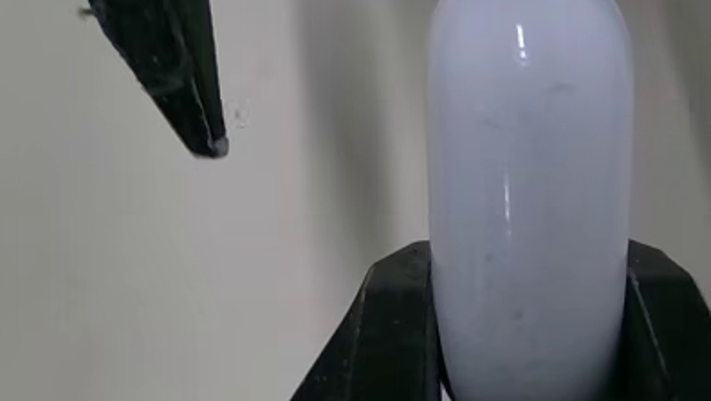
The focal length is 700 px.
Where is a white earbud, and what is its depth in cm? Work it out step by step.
Location: (529, 78)
Endpoints: (430, 195), (628, 195)
Size in the image = 628 - 430 = 198 px
Real size ≈ 2.0 cm
Distance from the camera = focal length * real size / size in the image = 700 * 2.0 / 198 = 7.1 cm
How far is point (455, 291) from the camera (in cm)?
7.1
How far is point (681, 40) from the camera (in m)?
0.165
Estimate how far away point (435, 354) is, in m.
0.073
